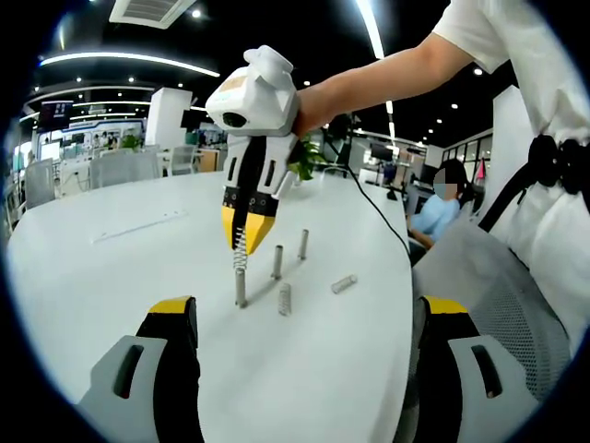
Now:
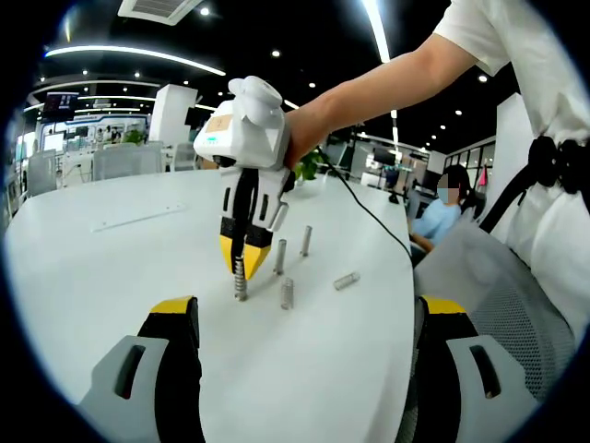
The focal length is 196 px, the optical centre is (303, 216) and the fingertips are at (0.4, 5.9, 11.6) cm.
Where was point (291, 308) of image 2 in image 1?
[290, 313]
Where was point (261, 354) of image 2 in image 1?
[261, 360]
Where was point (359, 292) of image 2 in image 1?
[358, 294]
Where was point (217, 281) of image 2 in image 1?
[217, 291]
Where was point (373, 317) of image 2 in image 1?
[372, 319]
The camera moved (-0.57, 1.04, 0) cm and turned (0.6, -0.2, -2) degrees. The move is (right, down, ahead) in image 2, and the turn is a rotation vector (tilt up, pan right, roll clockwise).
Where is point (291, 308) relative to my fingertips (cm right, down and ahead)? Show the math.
Match in image 1: (290, 313)
Lens distortion: small
Without the rotation = (290, 313) rotated by (-0.6, 0.2, 2) degrees = (287, 315)
Parallax in y = 315 - 308 = 7 px, too small to triangulate
Estimated depth: about 23.1 cm
Right of the camera: about -1.6 cm
Down from the camera: about 11.8 cm
From the fingertips = (right, down, depth) - fingertips = (-1.6, 11.8, 23.1) - (0.4, 5.9, 11.6) = (-2.0, 5.9, 11.5) cm
If I closed now, would that point be between the fingertips? no
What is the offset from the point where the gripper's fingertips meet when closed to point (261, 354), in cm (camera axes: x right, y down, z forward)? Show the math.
Match in image 1: (261, 360)
Lens distortion: too large to triangulate
Estimated depth: about 15.5 cm
Right of the camera: about -4.2 cm
Down from the camera: about 13.7 cm
From the fingertips = (right, down, depth) - fingertips = (-4.2, 13.7, 15.5) - (0.4, 5.9, 11.6) = (-4.6, 7.8, 3.9) cm
If I closed now, would that point be between the fingertips? no
